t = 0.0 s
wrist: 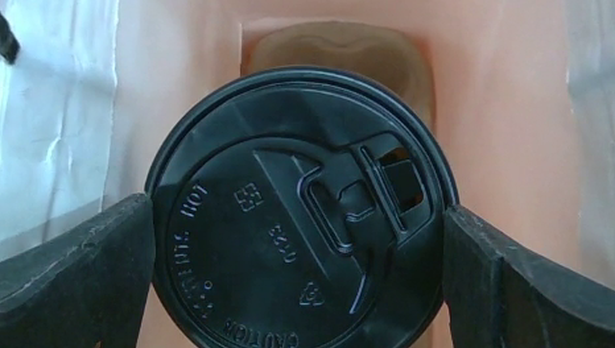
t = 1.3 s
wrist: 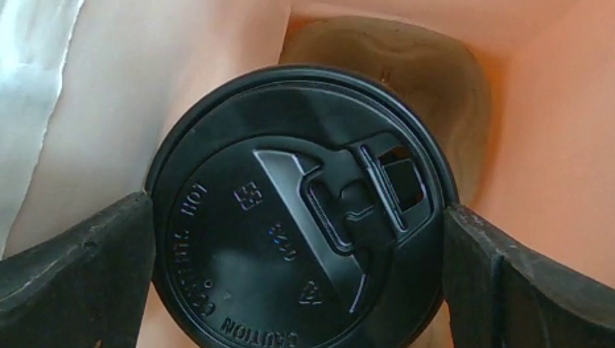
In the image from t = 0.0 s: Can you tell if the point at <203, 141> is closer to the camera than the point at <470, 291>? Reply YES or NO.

NO

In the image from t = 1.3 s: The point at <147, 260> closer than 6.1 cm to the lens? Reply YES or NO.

NO

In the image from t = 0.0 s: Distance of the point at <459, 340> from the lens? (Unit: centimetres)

12.4 cm

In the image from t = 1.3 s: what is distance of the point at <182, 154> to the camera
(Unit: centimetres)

14.9 cm

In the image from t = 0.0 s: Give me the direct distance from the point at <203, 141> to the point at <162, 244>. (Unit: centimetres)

2.9 cm

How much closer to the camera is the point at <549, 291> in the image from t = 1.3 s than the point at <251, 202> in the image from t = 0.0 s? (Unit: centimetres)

6.3 cm

